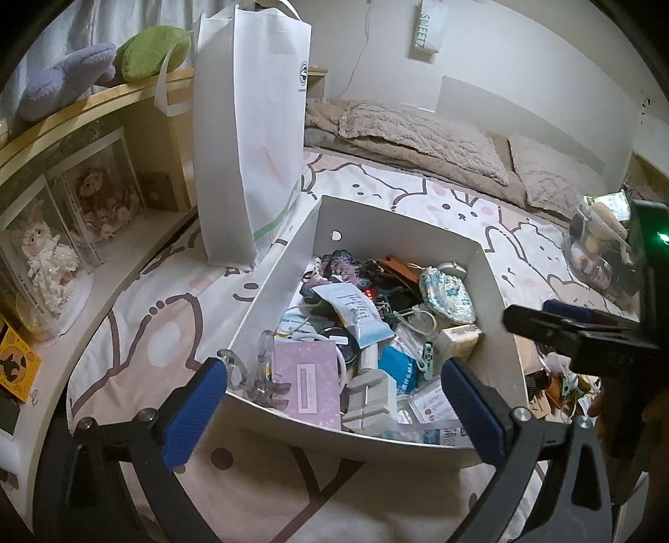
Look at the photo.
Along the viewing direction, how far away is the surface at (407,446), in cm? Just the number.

14.4

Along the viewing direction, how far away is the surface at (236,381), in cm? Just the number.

17.3

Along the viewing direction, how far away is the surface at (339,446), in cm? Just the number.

17.2

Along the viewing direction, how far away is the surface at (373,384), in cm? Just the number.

23.0

